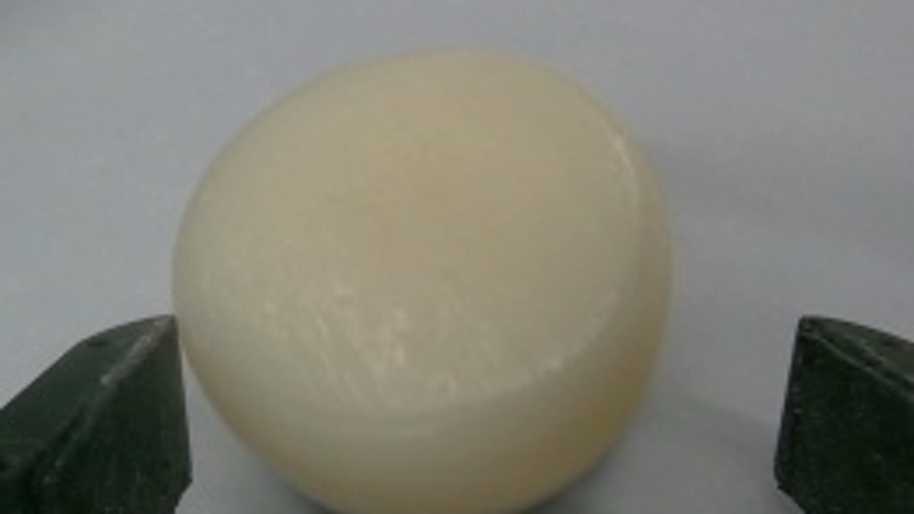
Q1. What width must the gripper clear to close on the soap ball near column 421, row 267 (m)? Return JSON.
A1. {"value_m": 0.061}

